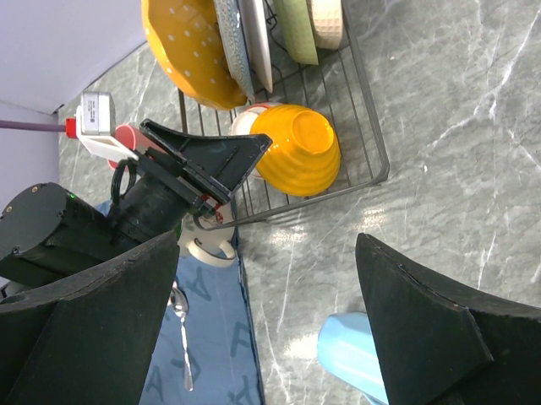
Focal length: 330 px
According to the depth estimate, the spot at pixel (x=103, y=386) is 8.9 cm from the camera.
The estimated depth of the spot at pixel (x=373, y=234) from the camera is 41.8 cm.
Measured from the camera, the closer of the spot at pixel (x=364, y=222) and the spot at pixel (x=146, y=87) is the spot at pixel (x=364, y=222).
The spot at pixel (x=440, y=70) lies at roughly 39.6 cm from the camera.
